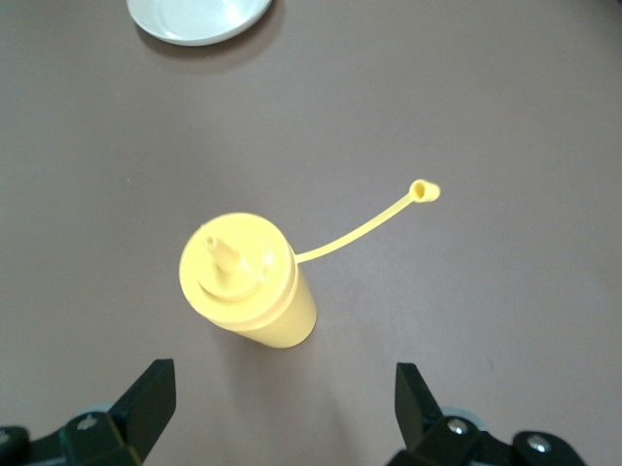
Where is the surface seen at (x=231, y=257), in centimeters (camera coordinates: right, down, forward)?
(-4.0, 1.1, 18.5)

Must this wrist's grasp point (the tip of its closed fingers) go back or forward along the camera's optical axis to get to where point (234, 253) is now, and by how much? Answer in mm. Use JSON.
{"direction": "forward", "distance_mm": 24}

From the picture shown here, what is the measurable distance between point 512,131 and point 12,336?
550 mm

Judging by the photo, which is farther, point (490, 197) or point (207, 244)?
point (490, 197)

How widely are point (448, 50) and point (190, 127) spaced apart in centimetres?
31.6

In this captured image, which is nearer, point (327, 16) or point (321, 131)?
point (321, 131)

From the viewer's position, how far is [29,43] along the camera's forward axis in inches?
20.19

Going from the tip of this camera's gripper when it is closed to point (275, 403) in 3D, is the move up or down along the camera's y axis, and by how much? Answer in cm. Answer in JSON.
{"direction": "down", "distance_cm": 8.6}

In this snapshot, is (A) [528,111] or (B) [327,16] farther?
(B) [327,16]

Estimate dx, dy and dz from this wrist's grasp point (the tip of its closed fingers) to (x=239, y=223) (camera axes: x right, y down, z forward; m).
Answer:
(-0.029, -0.066, 0.039)

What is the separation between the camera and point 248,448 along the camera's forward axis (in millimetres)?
313

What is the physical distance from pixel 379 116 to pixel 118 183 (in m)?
0.301

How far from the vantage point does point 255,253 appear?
191 mm

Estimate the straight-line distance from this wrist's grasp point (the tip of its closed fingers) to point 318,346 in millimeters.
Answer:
178

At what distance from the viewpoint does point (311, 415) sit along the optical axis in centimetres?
31.8

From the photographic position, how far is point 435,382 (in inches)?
12.49

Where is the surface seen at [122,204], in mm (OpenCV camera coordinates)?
(-207, -33, 408)

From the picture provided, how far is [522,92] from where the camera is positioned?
41.1cm

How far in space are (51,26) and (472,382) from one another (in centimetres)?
68.1

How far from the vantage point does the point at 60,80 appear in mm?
483

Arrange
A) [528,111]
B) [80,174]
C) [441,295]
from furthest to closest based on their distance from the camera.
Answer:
[80,174] > [528,111] > [441,295]

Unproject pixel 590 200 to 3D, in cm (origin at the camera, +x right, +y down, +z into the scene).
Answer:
(26.8, -3.3, 36.0)

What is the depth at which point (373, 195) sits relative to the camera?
0.383 metres

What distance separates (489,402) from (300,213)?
23.8 centimetres

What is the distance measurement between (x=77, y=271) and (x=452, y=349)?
37.5 centimetres

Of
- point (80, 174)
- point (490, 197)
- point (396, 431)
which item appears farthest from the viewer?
point (80, 174)

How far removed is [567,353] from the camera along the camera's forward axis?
0.315 m
